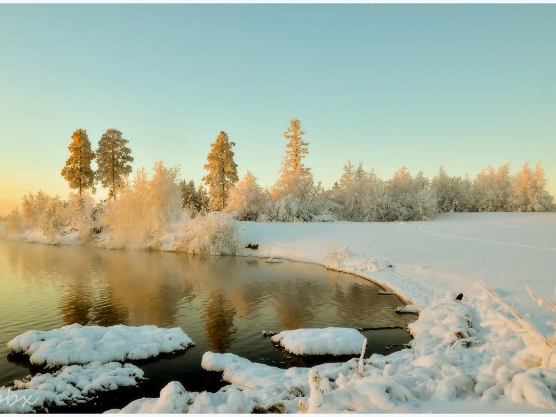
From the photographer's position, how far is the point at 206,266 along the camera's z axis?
81.5ft

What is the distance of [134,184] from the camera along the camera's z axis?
122 ft

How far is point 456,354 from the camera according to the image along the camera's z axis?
311 inches

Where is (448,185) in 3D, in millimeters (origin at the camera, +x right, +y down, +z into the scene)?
(23879, -3188, 48735)

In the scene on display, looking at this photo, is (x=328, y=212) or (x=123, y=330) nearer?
(x=123, y=330)

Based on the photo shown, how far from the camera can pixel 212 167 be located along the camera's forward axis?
4756 centimetres

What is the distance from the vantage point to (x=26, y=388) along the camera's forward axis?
7.52 meters

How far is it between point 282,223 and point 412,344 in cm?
2659

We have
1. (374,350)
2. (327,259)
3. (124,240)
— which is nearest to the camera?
(374,350)

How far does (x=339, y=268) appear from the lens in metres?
23.3

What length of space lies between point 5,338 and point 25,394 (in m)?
5.14

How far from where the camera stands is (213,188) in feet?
159

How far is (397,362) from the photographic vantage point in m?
8.56

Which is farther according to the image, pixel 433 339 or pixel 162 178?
pixel 162 178

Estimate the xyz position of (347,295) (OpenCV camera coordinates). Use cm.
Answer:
(333, 419, 1666)

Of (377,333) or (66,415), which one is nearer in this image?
(66,415)

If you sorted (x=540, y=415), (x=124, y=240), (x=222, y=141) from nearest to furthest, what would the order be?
(x=540, y=415) → (x=124, y=240) → (x=222, y=141)

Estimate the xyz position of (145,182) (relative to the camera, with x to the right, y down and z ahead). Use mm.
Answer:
(-14170, -2770, 37211)

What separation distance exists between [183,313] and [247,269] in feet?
34.1

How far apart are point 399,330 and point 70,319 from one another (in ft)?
38.9

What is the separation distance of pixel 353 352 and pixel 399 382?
16.9ft

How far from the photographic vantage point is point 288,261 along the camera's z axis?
1083 inches

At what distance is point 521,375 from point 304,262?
22.8 meters
